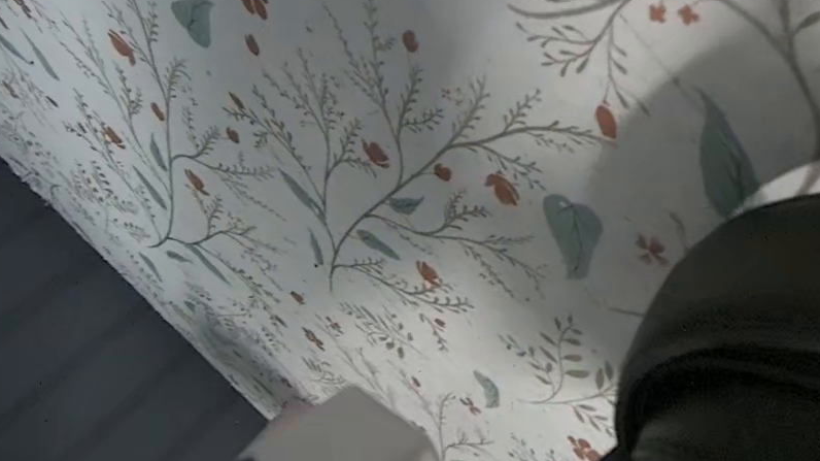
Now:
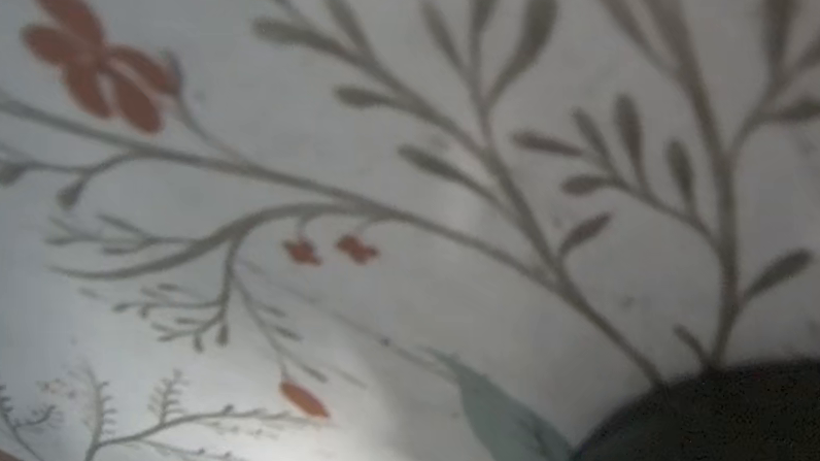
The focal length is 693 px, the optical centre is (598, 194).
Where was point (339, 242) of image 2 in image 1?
[680, 10]
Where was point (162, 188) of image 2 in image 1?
out of view
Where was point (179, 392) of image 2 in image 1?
[530, 107]
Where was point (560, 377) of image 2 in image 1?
[766, 120]
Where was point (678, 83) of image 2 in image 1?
out of view
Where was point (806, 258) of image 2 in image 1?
out of view
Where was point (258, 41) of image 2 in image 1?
out of view
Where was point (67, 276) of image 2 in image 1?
[514, 13]
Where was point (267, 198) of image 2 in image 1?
out of view
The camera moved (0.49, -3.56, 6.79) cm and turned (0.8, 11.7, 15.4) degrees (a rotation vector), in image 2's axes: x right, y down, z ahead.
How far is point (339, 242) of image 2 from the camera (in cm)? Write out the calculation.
Same point in image 1: (680, 10)
Lens distortion: small, but non-square pixels can throw off triangulation
Estimated depth ~ 6.8 cm
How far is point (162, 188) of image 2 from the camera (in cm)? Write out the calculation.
Same point in image 1: out of view, so can't triangulate
Estimated depth ~ 6.9 cm
